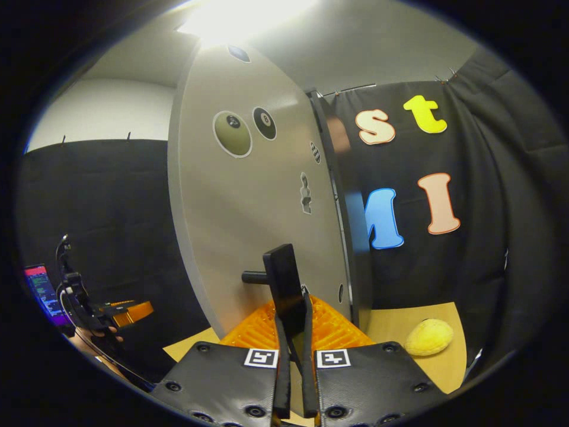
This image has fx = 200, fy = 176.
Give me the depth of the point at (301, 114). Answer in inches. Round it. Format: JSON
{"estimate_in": 12}
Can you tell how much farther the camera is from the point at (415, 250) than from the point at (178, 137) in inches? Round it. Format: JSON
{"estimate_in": 23}
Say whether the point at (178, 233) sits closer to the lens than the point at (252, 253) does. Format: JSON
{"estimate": true}
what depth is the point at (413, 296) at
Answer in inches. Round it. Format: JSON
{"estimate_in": 26}
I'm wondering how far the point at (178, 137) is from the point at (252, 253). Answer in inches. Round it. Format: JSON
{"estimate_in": 4}
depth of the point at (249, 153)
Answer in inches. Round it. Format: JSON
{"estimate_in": 6}
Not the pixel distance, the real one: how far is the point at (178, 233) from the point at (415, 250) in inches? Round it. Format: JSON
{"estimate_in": 34}
